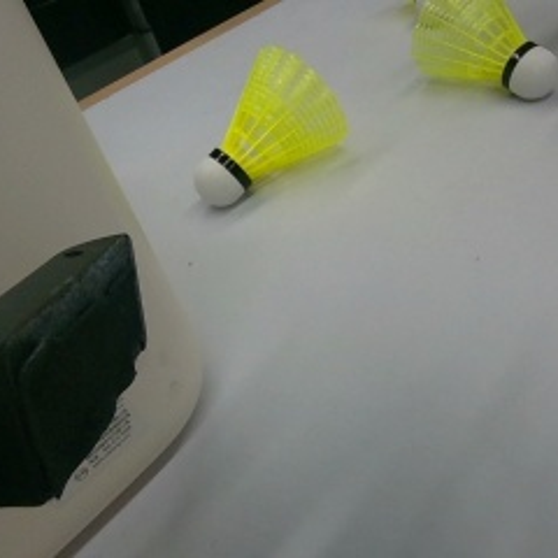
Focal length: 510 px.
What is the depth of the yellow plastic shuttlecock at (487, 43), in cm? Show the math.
Physical size ≈ 8.0 cm
Opposite edges: (418, 27), (556, 60)
Apparent size = sqrt((556 - 418)^2 + (60 - 27)^2) = 142 px
Depth = focal length * physical size / apparent size = 510 * 8.0 / 142 = 28.7 cm
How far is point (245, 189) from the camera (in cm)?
26.7
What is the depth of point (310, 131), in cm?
27.3
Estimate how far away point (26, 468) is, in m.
0.07
